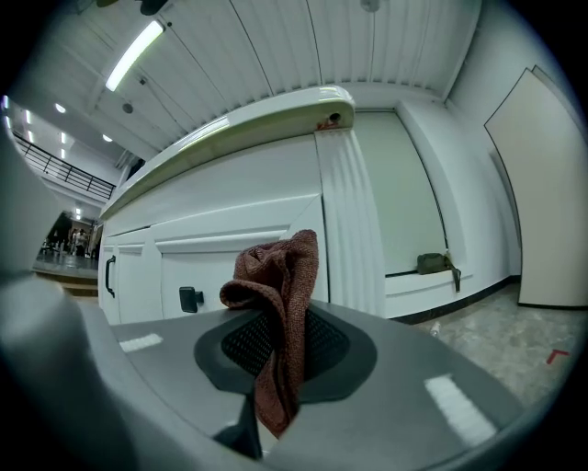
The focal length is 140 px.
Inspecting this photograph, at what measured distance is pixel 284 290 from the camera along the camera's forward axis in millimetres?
91

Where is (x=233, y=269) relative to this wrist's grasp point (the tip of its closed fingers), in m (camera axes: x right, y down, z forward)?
(-0.057, -0.012, 0.034)

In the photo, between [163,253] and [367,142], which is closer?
[163,253]

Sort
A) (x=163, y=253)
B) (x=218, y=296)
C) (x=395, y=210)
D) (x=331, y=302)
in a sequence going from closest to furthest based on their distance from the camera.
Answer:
(x=331, y=302), (x=218, y=296), (x=163, y=253), (x=395, y=210)

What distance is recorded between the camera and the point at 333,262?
0.386 ft

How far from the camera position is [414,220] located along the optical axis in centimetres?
108.3

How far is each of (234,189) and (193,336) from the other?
15.8 centimetres

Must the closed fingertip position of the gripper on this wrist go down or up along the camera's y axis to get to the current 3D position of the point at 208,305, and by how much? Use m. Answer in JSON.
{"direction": "down", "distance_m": 0.037}

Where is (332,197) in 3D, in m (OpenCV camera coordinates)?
(0.038, -0.033, 0.131)

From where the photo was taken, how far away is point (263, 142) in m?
0.171

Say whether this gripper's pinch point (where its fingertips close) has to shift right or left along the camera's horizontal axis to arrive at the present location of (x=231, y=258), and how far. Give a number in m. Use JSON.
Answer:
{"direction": "left", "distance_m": 0.060}

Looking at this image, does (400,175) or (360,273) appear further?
(400,175)

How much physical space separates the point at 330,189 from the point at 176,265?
225 mm

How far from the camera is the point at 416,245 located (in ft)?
3.390

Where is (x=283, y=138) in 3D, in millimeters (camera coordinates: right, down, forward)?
(-13, -125, 167)

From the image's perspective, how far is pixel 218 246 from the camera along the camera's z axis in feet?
0.477

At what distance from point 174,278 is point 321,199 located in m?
0.225

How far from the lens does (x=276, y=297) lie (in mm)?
84

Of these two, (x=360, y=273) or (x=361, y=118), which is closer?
(x=360, y=273)

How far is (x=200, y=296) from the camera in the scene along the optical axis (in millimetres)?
140

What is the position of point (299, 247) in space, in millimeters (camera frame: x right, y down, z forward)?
(4, 12, 99)

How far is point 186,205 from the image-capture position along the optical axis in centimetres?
18.1

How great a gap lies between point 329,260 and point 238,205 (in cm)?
11.8

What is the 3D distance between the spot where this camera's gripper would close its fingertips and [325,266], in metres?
0.043

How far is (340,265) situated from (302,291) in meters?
0.045

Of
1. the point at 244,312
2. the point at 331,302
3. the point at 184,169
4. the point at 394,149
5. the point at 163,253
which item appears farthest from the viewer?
the point at 394,149

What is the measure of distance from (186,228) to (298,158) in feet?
0.559
